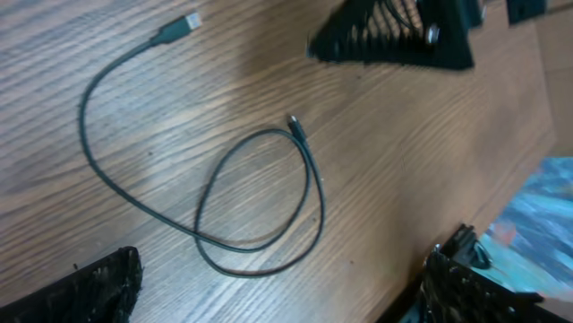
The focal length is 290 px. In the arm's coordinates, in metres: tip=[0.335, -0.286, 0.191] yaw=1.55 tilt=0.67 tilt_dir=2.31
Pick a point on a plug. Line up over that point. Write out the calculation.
Plug: pixel (183, 21)
Where the gripper would land: (179, 194)
Gap right in the image ≈ 0.000 m
Gap up in the image ≈ 0.153 m
Image right, in the arm's axes = (cos(yaw), sin(yaw)) = (cos(1.55), sin(1.55)) = (0.021, 1.000)
Image up, in the arm's axes = (-sin(yaw), cos(yaw)) = (-1.000, 0.021)
Move = gap right × image right + gap up × image up = 0.000 × (0.021, 1.000) + 0.153 × (-1.000, 0.021) = (-0.153, 0.003) m
Goal = tip + move = (0.335, -0.286) + (-0.153, 0.003) = (0.182, -0.283) m
Length of the move = √((-0.153)² + 0.003²) = 0.153 m
Lined up before the move (within 0.02 m)? 0.153 ≥ 0.02, so no
